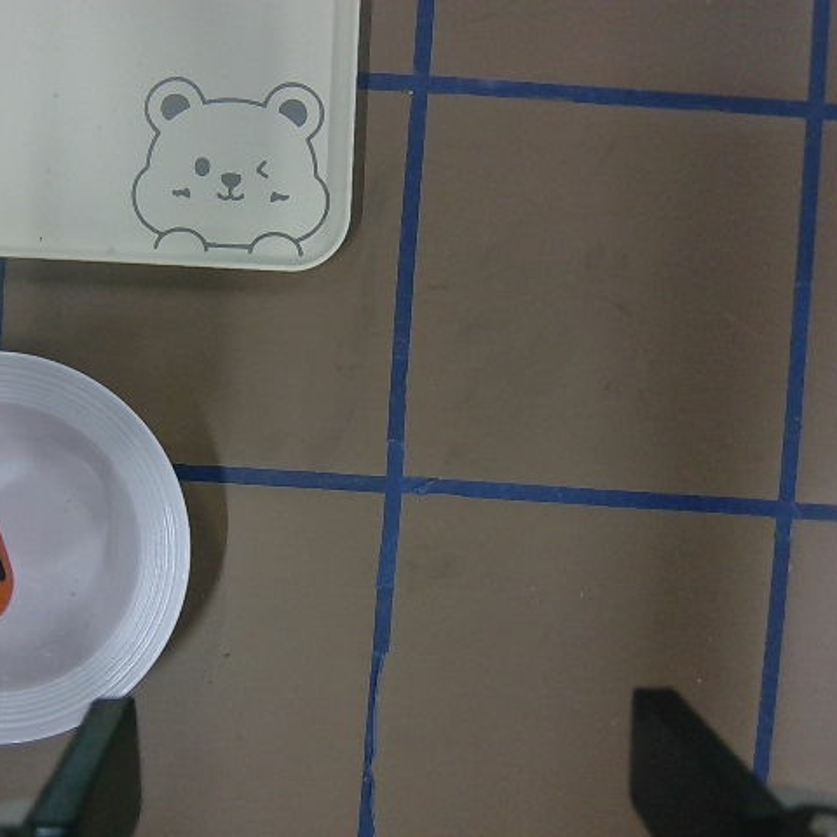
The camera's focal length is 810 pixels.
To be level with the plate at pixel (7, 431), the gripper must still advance 31 cm.
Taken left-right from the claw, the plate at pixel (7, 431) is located 19 cm to the left.
